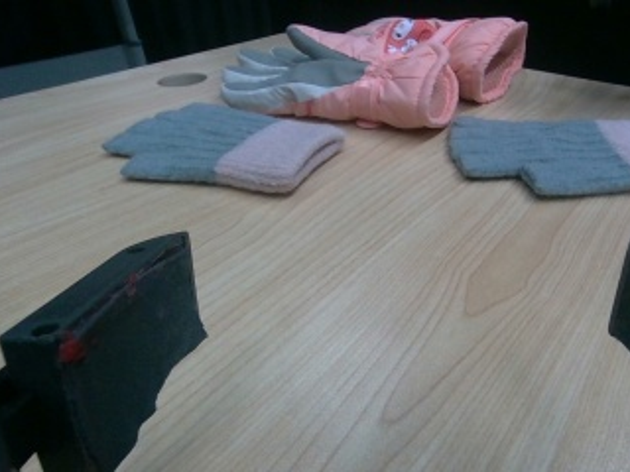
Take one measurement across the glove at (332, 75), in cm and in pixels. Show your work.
Physical size ~ 19.2 cm
Endpoints: (239, 66), (455, 88)
Size in pixels = sqrt((455 - 239)**2 + (88 - 66)**2) = 217 px
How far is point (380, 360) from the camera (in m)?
0.15
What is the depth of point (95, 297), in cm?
6.3
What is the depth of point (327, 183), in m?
0.26
